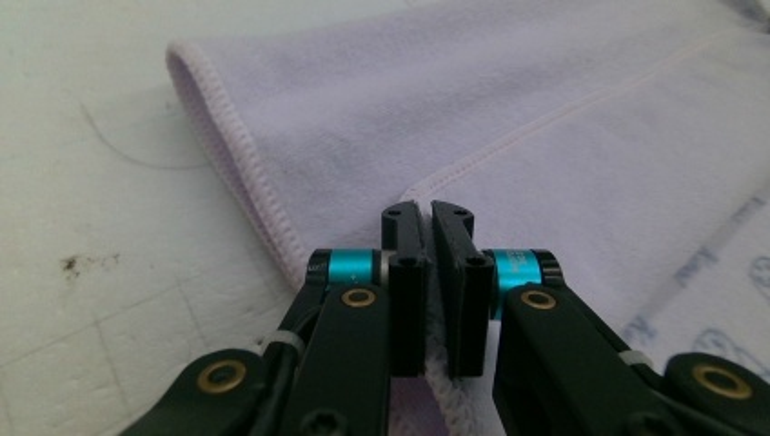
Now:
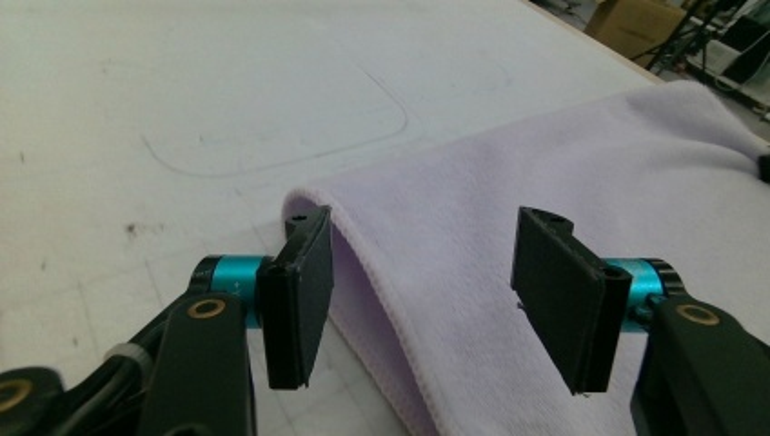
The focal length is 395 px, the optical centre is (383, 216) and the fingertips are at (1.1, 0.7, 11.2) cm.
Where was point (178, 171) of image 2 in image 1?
[137, 164]
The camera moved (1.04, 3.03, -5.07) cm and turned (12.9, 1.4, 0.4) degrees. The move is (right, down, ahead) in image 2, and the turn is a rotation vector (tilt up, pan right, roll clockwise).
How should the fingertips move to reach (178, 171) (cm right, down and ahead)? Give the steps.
Match in image 1: (137, 164)
Lens distortion: small
With the camera's turn undone = (137, 164) rotated by (-12.9, -1.4, -0.4) degrees = (124, 255)
Parallax in y = 255 − 171 = 84 px
Pixels from centre = 255 − 216 = 39 px
Depth = (focal length × move down − pixels from centre × move ahead) ÷ parallax = (395 × 3.03 − 39 × (-5.07)) ÷ 84 = (1196.85 − (-197.73)) ÷ 84 = 1394.58 ÷ 84 = 16.6 cm
Right of the camera = (x − centre x) × depth ÷ focal length = (178 − 383) × 16.6 ÷ 395 = -8.6 cm
Down from the camera = (y − centre y) × depth ÷ focal length = (171 − 216) × 16.6 ÷ 395 = -1.9 cm
From the fingertips = (right, down, depth) − fingertips = (-8.6, -1.9, 16.6) − (1.1, 0.7, 11.2) = (-9.7, -2.6, 5.4) cm
If I closed now, would that point be between the fingertips? no
